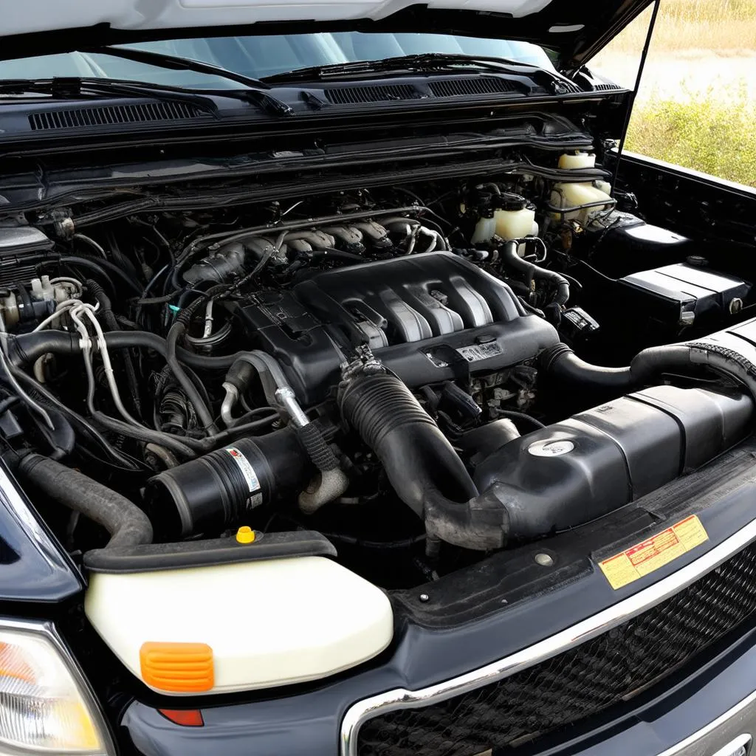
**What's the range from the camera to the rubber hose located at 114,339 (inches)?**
81.3 in

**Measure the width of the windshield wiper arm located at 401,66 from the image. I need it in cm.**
3.2 cm

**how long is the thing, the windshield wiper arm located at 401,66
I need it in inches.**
25.2 in

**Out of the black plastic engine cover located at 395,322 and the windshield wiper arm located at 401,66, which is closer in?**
the black plastic engine cover

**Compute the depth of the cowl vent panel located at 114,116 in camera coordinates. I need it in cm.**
218.9 cm

